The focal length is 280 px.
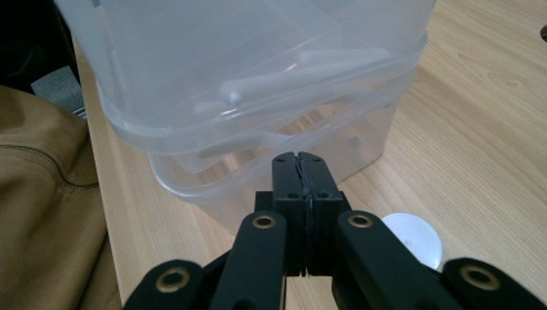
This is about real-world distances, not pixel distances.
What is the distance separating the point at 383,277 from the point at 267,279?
0.071 feet

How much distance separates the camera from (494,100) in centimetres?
27.3

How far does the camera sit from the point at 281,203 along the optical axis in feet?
0.261

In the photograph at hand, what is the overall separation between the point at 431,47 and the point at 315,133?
0.830 ft

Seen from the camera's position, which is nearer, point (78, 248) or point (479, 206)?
point (479, 206)

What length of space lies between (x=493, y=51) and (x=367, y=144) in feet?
0.701

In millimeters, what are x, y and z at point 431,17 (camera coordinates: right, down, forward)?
(201, -174, 352)

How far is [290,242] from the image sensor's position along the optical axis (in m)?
0.079

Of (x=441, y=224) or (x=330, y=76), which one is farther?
(x=441, y=224)

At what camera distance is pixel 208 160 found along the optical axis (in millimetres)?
153

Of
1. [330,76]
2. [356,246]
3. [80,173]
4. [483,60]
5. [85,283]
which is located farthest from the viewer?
[80,173]

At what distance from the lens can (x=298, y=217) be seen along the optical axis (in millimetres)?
80

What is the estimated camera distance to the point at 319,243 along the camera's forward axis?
8.0 cm

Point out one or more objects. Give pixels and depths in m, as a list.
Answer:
- tan sleeve (44,194): 0.274 m

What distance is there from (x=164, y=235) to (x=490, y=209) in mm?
276

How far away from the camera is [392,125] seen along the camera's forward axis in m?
0.277

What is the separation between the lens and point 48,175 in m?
0.289

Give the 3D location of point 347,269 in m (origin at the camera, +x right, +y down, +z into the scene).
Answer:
(0.018, 0.028, 0.069)
